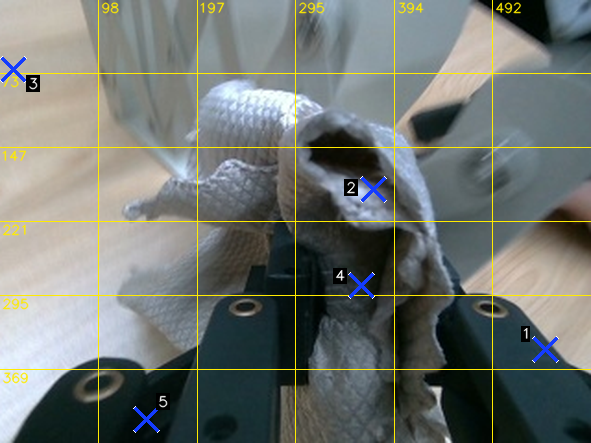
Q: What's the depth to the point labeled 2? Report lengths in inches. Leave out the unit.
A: 3.0
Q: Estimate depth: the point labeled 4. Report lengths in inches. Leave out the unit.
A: 3.2
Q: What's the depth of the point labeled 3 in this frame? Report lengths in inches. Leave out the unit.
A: 10.7
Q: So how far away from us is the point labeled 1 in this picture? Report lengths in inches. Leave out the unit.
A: 2.4
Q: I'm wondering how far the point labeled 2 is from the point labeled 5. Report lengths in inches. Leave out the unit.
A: 2.1
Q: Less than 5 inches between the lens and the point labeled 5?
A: Yes
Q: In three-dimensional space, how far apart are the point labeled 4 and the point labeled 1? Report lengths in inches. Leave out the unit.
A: 1.3
